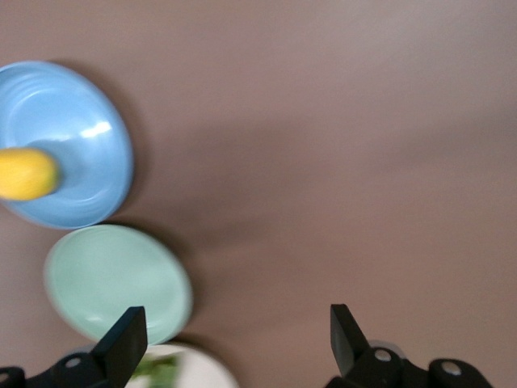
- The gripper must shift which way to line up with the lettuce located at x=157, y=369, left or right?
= left
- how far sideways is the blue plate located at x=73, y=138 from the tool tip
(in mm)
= 210 left
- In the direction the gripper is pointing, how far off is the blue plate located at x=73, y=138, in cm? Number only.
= 22.0
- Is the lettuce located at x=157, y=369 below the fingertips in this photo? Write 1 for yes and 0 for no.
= 1
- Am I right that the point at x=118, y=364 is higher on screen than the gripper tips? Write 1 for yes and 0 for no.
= 0
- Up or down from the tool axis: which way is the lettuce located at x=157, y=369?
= down
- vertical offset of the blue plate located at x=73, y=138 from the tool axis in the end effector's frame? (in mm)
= 103 up
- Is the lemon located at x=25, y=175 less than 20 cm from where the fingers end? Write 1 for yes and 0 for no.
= 0
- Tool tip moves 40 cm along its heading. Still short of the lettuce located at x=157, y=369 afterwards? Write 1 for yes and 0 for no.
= 0
